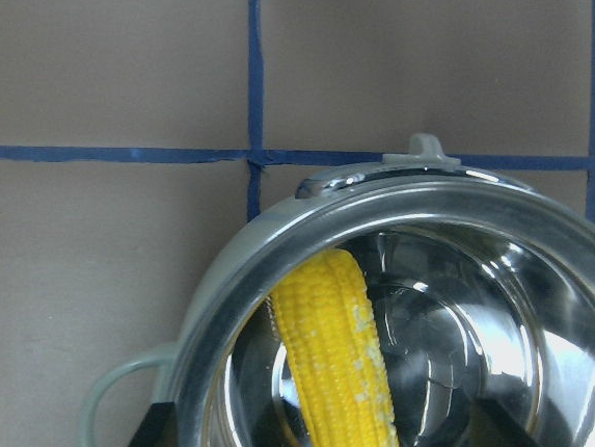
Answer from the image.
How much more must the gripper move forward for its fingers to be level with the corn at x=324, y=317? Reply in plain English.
The approach-axis offset between the TCP and the corn at x=324, y=317 is 9.1 centimetres.
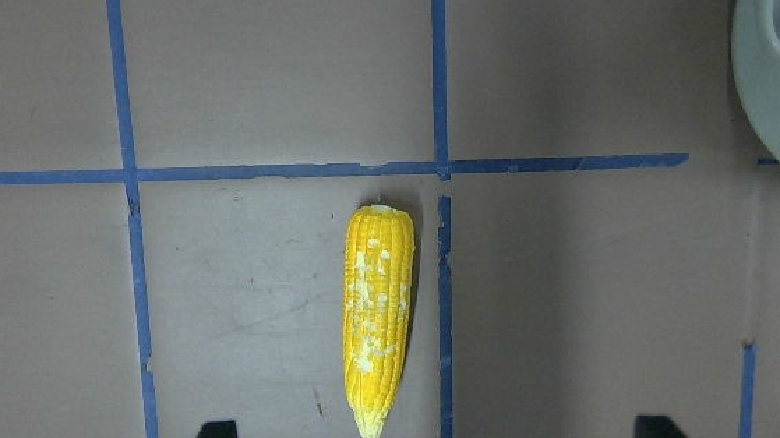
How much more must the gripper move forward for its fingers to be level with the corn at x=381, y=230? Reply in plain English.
The approach-axis offset between the TCP and the corn at x=381, y=230 is 29.1 centimetres.
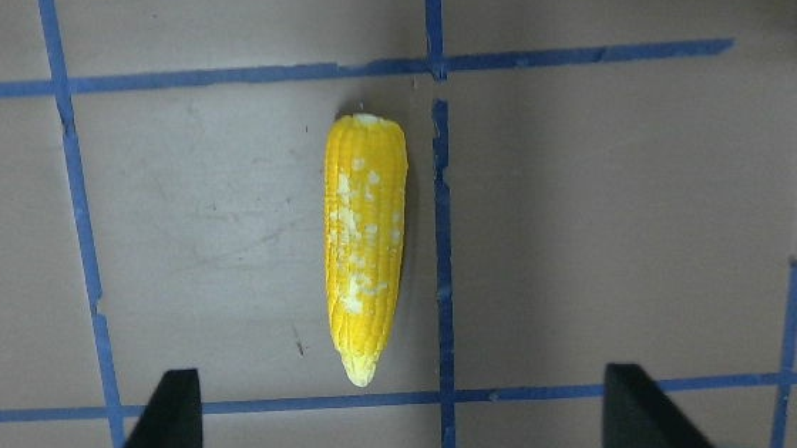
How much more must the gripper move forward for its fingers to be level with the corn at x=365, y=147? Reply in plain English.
The approach-axis offset between the TCP and the corn at x=365, y=147 is 22.0 centimetres.
